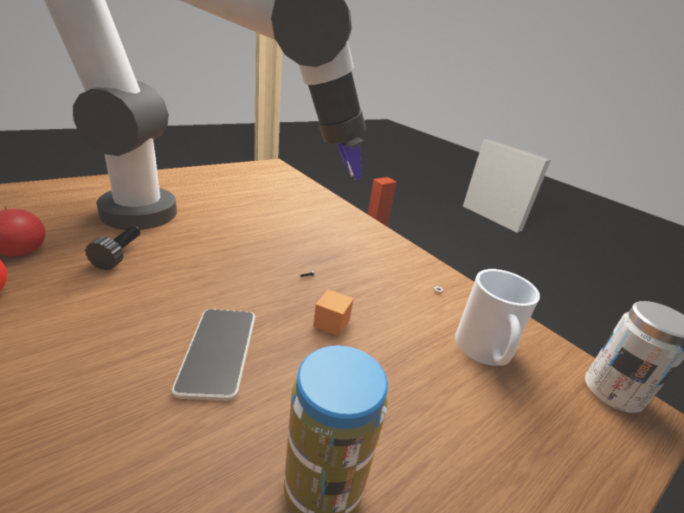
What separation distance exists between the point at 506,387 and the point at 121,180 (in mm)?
687

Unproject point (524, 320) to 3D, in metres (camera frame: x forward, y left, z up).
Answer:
(0.480, -0.226, -0.080)

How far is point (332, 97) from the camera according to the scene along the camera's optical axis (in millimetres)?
574

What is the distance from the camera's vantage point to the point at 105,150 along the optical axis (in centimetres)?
62.9

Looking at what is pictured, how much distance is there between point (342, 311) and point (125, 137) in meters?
0.447

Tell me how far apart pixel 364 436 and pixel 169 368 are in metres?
0.281

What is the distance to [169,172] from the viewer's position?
95.2 centimetres

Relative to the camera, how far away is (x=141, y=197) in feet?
2.285

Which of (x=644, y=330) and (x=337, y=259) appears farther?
(x=337, y=259)

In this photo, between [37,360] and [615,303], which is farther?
[615,303]

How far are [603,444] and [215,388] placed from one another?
434 millimetres

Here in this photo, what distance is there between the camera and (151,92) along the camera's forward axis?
66.6 cm

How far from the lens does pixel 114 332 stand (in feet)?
1.577

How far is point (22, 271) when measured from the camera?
56.0 cm

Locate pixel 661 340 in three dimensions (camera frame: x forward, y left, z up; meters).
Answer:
(0.417, -0.345, -0.091)

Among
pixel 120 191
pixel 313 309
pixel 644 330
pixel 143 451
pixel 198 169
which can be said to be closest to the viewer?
pixel 143 451

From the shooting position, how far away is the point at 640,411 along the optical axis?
46.9 centimetres

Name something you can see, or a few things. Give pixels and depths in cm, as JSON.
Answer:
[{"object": "phone", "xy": [216, 356], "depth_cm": 45.7}, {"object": "jar", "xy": [333, 431], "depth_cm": 25.7}, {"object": "block", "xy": [332, 312], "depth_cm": 51.0}, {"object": "bolt", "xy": [110, 249], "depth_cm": 56.5}]
